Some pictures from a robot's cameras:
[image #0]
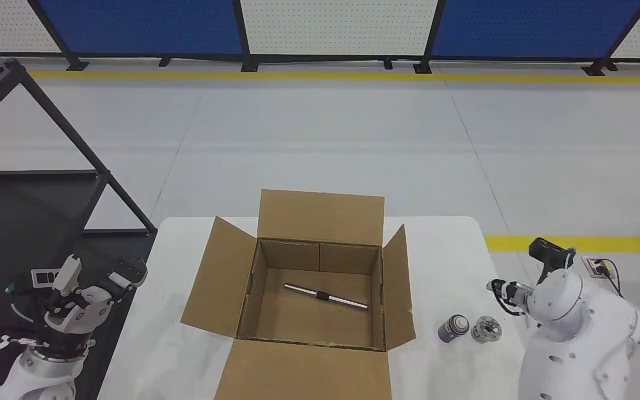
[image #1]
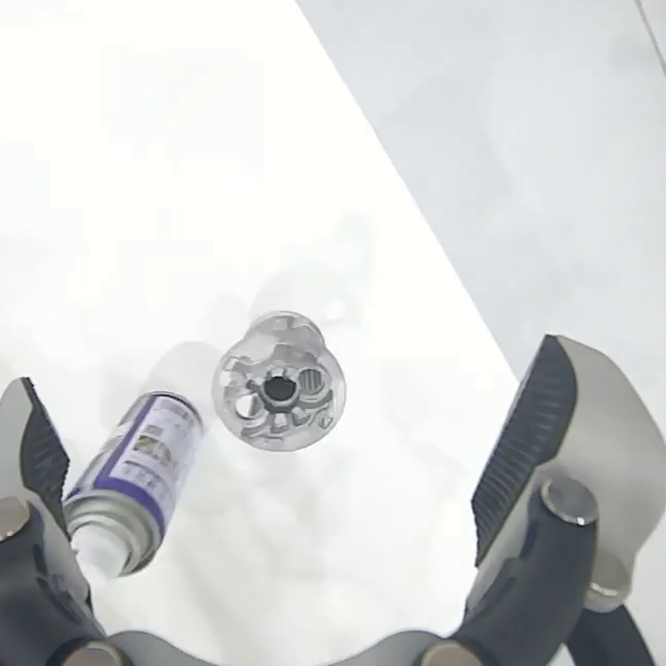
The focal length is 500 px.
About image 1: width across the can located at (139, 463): 3.9 cm
